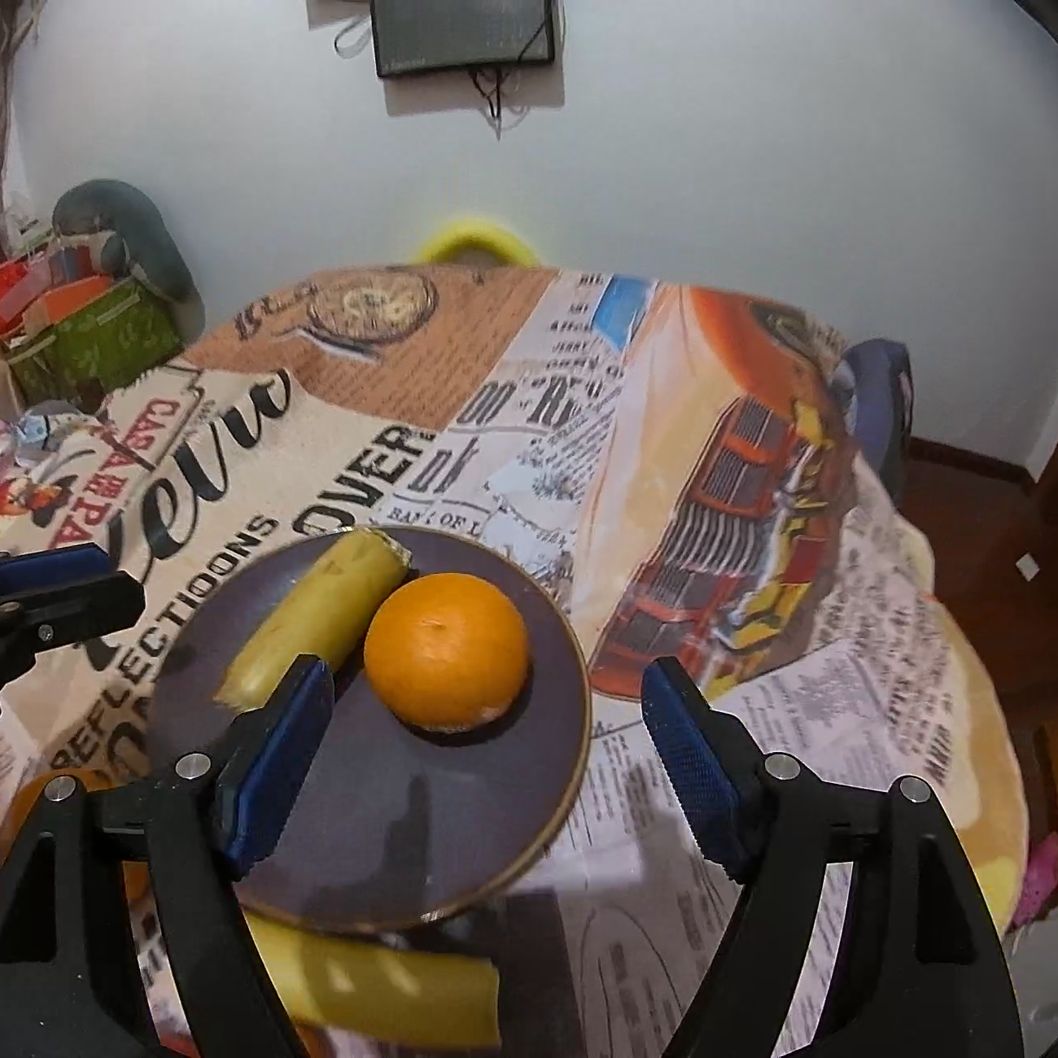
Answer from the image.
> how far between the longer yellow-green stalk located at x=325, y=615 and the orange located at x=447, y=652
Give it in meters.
0.059 meters.
